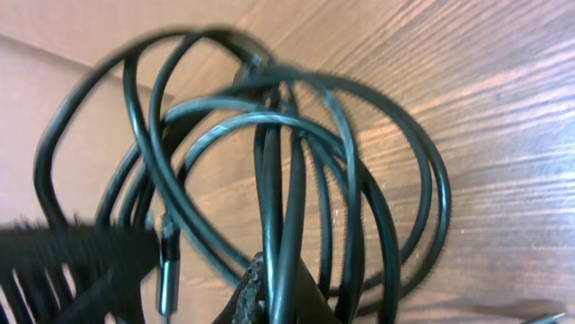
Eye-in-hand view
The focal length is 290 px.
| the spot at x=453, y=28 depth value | 259 millimeters |
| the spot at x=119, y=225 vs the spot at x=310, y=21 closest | the spot at x=119, y=225 |
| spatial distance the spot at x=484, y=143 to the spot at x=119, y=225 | 246 millimeters |
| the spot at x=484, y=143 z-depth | 223 millimeters |
